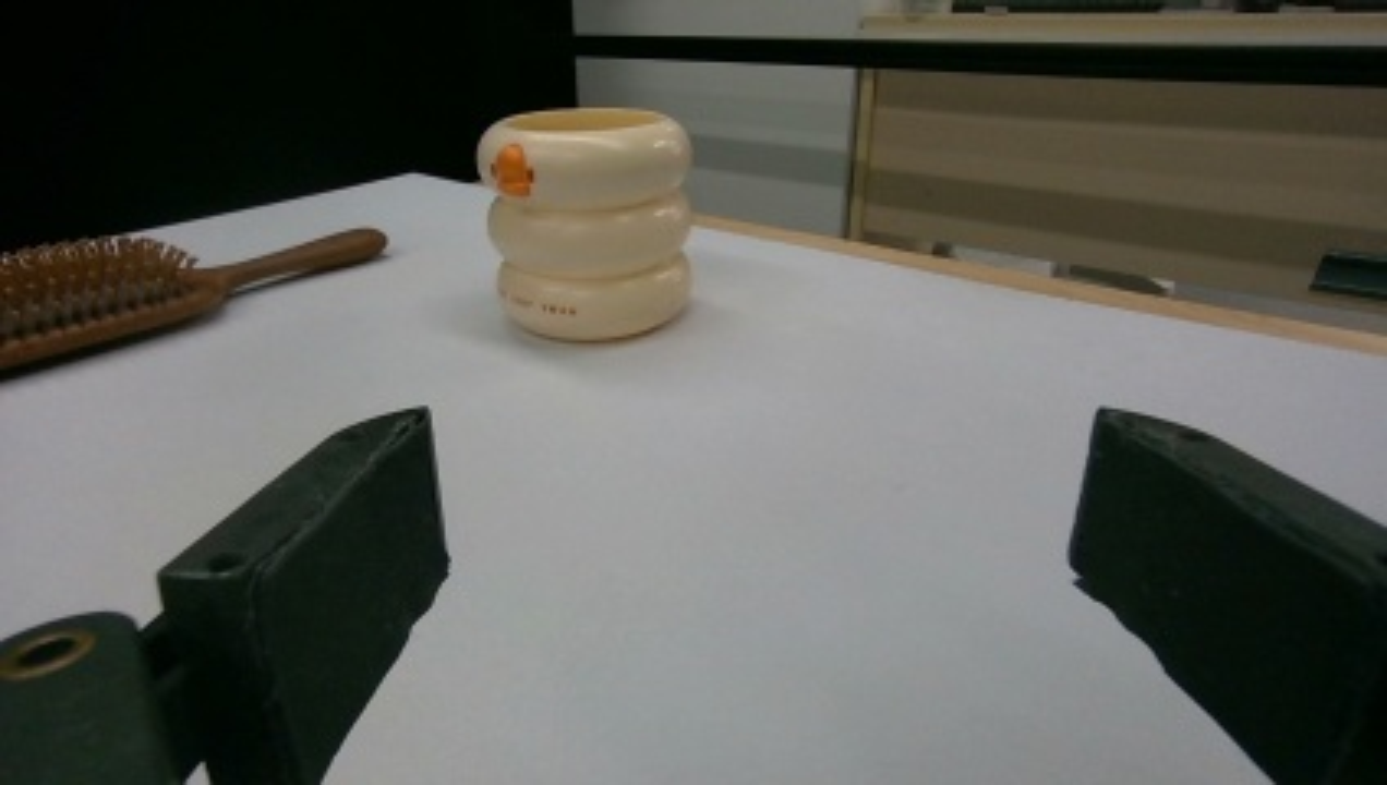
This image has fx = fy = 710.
Q1. I'm about to grab the cream ribbed ceramic cup at (583, 168). How wide is it? (in mm) Leave out the unit.
A1. 96

Q2. Could you tell me how far apart the cream ribbed ceramic cup at (583, 168) and the hairbrush at (99, 289) really are? (in mm) Leave out the unit.
A2. 257

